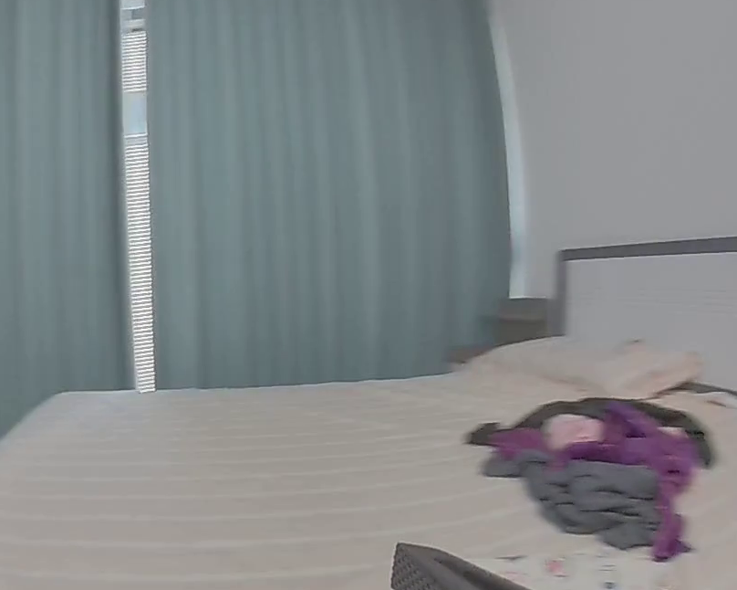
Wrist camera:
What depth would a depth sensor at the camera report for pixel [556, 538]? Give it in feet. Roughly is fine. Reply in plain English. About 2 ft from the camera.
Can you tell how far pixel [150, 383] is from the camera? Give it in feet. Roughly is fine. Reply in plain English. Close to 6 ft.
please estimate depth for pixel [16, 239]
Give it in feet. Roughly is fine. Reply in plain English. The depth is 5 ft.
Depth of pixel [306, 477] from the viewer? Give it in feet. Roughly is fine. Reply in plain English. Close to 3 ft.
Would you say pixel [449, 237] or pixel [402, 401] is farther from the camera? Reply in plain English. Pixel [449, 237] is the more distant one.
